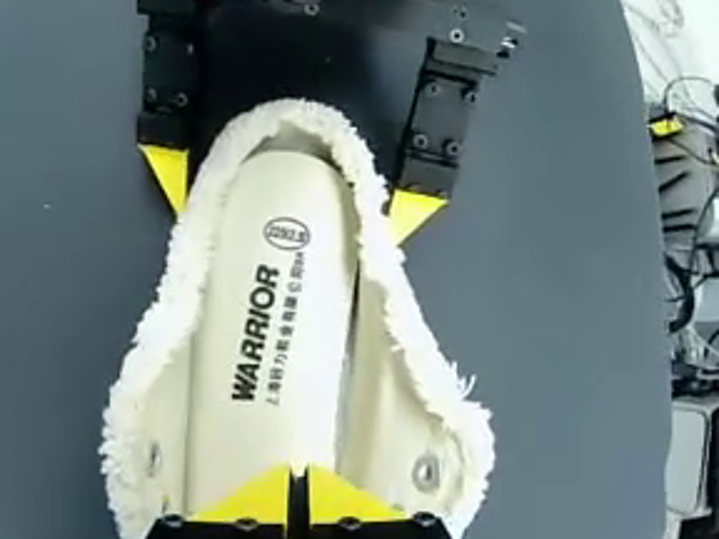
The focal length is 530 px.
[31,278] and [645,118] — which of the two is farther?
[645,118]

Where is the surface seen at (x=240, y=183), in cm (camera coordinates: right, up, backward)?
(-3.9, 2.9, -17.1)

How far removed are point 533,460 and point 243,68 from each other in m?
0.23

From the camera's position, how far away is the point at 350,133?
17.9 centimetres

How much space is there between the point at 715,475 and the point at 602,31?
90.8cm

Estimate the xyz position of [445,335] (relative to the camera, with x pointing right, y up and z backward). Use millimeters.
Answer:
(38, -29, -229)

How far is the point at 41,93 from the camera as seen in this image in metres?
0.20

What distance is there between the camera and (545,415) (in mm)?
236

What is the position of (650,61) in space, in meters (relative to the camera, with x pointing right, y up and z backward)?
(0.855, 0.597, -1.276)

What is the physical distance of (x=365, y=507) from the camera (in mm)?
93

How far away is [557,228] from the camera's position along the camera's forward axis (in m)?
0.25

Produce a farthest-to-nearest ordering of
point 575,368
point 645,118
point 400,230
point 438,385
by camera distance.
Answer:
point 645,118
point 575,368
point 400,230
point 438,385

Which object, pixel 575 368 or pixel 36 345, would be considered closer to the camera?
pixel 36 345

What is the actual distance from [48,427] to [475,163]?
0.23 m

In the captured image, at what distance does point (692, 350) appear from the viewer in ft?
3.29

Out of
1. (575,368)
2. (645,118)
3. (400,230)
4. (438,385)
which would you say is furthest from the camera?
(645,118)

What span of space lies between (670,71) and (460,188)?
1484 mm

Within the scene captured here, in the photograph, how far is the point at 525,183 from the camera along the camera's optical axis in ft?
0.81

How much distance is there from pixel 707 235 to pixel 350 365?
0.99 meters

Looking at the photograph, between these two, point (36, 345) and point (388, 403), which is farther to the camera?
point (36, 345)

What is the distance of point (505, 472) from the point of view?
22.9cm

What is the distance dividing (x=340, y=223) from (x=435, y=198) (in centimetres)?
3.5

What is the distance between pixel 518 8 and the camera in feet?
0.86
